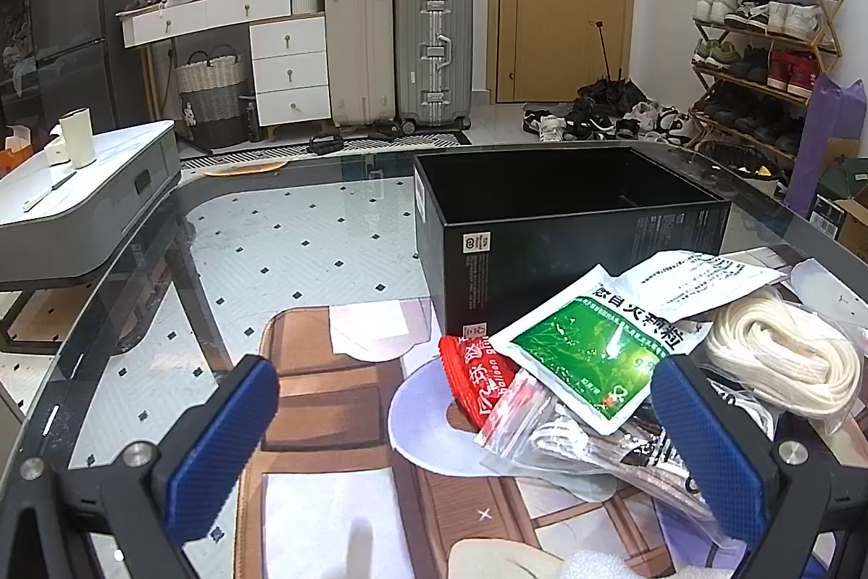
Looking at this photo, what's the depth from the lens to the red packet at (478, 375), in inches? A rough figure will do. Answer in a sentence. The range from the camera to the red packet at (478, 375) is 7 in.
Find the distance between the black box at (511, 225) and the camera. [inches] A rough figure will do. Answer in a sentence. The black box at (511, 225) is at a depth of 8 in.
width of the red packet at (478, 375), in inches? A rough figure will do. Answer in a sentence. Edge to edge, the red packet at (478, 375) spans 1 in.
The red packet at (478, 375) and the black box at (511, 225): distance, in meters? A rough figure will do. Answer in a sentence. Going straight from the red packet at (478, 375) to the black box at (511, 225) covers 0.07 m.
